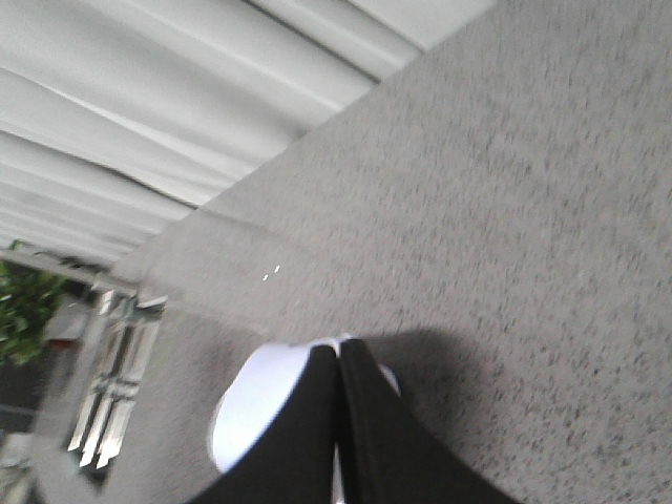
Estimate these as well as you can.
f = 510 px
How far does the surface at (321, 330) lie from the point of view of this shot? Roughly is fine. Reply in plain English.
In camera coordinates, the surface at (321, 330) has a depth of 470 millimetres.
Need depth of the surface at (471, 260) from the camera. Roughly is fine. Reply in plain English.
The estimated depth of the surface at (471, 260) from the camera is 343 millimetres.
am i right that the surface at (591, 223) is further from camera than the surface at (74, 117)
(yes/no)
No
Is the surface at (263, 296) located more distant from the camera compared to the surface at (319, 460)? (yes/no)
Yes
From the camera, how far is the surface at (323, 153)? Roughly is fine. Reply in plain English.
From the lens, the surface at (323, 153) is about 606 millimetres away.
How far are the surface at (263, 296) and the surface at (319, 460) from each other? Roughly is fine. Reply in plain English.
The direct distance between the surface at (263, 296) and the surface at (319, 460) works out to 546 millimetres.
